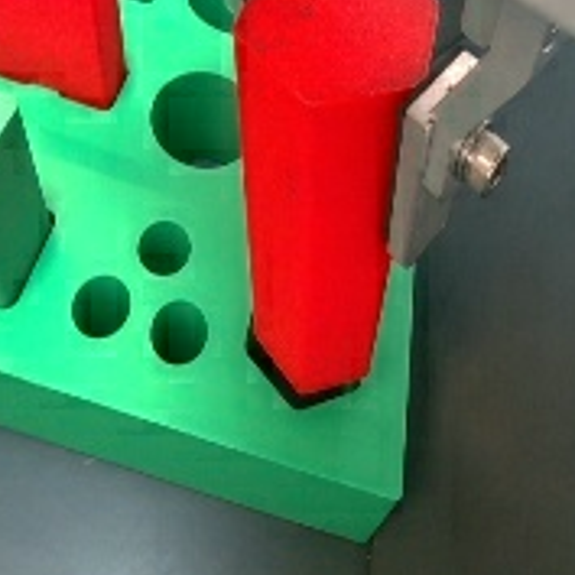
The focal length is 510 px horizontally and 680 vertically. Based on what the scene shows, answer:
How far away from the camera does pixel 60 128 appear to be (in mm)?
240

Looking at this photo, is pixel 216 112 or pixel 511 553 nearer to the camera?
pixel 511 553

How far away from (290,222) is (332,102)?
0.034 metres

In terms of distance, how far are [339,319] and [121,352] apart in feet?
0.284

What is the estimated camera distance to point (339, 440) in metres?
0.194

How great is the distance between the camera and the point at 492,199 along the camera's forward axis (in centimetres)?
25.8

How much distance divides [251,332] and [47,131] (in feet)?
0.401

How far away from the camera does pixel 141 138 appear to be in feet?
0.799

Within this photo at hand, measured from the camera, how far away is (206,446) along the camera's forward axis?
19.3 cm

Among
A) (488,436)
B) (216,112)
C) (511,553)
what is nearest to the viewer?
(511,553)

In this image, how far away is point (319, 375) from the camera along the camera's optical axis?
0.183m

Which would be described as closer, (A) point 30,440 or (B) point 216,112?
(A) point 30,440

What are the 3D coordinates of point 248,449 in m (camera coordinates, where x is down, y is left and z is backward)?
(0.044, 0.014, -0.188)

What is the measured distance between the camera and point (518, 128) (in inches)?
10.48

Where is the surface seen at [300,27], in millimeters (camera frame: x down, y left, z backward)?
(-49, -3, -124)

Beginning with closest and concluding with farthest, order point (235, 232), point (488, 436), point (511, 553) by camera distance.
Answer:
point (511, 553) → point (488, 436) → point (235, 232)

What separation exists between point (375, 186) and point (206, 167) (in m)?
0.191

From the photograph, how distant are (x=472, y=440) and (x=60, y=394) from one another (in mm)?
162

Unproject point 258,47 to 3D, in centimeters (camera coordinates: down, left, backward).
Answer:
(-4.3, 0.7, -12.0)

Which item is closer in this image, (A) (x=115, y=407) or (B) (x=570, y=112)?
(A) (x=115, y=407)

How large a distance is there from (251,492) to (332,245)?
10.5 cm

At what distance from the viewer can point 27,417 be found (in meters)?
0.214

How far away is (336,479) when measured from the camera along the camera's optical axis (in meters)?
0.188
